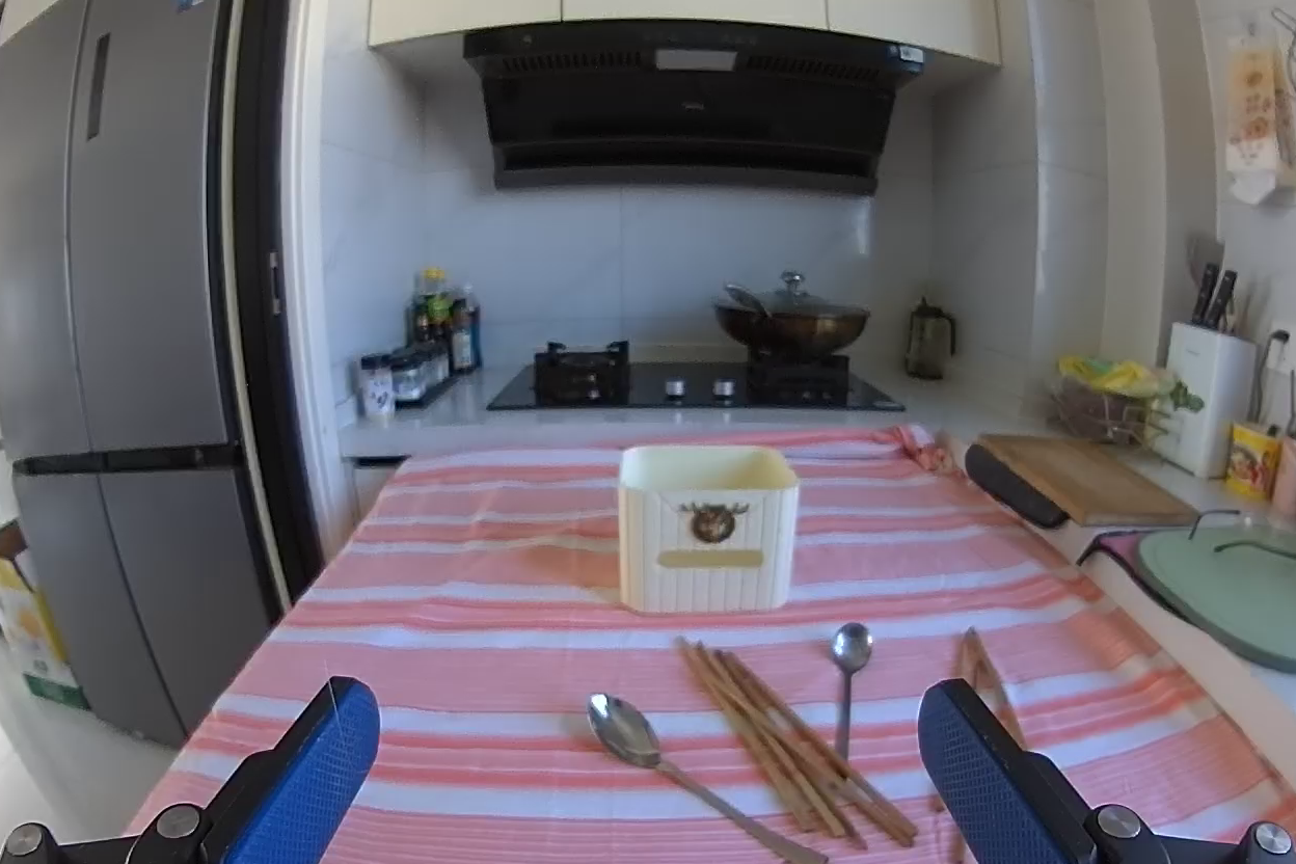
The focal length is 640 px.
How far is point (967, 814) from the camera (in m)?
0.085
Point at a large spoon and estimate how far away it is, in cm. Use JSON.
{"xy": [620, 724], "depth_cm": 42.1}
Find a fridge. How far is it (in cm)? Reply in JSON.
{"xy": [141, 185], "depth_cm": 75.6}
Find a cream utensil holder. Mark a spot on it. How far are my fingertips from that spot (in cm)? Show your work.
Where the fingertips would meet: pixel (645, 667), depth ≈ 13.1 cm
Cream utensil holder: pixel (706, 518), depth ≈ 54.9 cm
Forward = object depth - fingertip depth = 54.9 - 13.1 = 41.8 cm
Right of the fingertips ≈ 5.2 cm
Down from the fingertips ≈ -1.9 cm
Total distance = sqrt(forward^2 + right^2 + down^2) = sqrt(41.8^2 + 5.2^2 + (-1.9)^2) = 42.2 cm
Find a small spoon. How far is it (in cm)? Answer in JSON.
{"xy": [851, 645], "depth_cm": 50.6}
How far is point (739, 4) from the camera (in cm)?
90.4
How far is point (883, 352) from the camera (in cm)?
151.1
